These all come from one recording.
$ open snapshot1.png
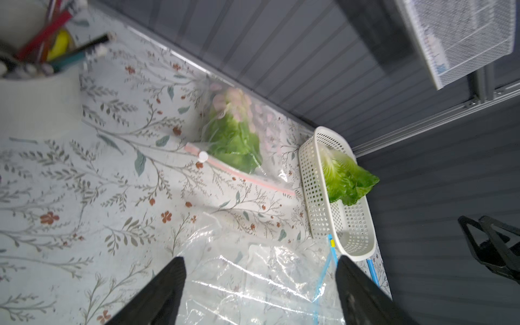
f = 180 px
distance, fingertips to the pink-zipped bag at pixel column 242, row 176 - 25.6 cm
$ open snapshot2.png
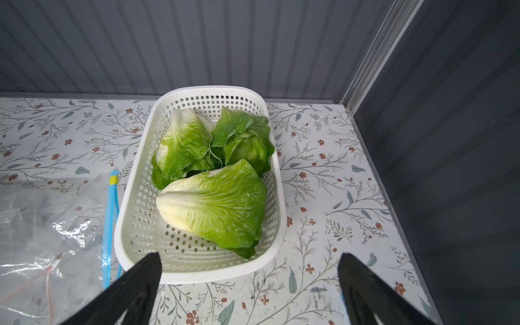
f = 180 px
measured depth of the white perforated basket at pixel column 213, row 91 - 41.3 cm
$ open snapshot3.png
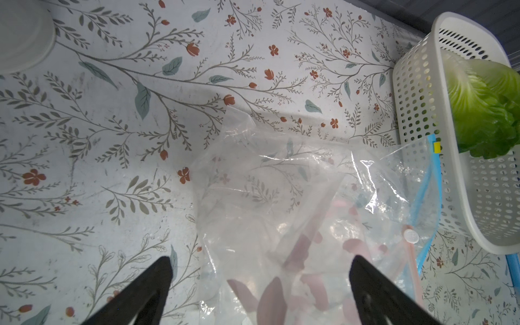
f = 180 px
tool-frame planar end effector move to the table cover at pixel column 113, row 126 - 15.4 cm left; 3.4 cm up
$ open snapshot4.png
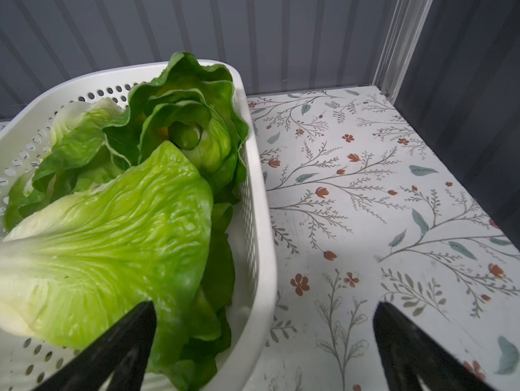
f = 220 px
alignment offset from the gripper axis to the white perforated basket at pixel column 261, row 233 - 0.4 cm left; 0.5 cm up
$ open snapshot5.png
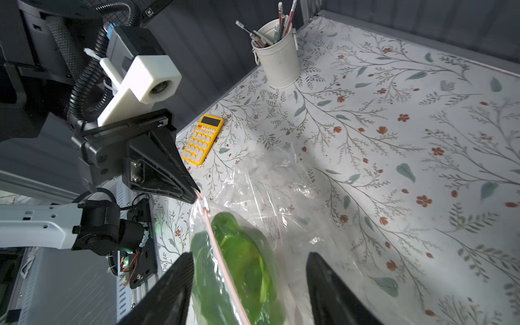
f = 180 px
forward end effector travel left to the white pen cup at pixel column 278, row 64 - 41.1 cm
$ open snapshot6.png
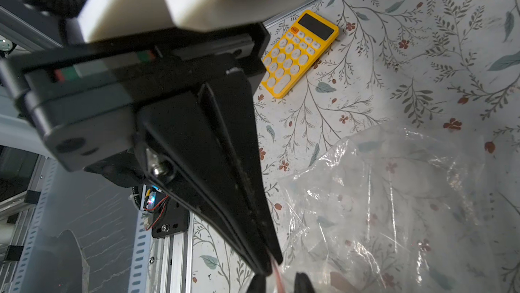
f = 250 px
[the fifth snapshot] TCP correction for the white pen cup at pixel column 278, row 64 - 5.7 cm right; 8.3 cm up
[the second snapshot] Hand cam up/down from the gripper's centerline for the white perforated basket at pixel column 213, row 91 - up
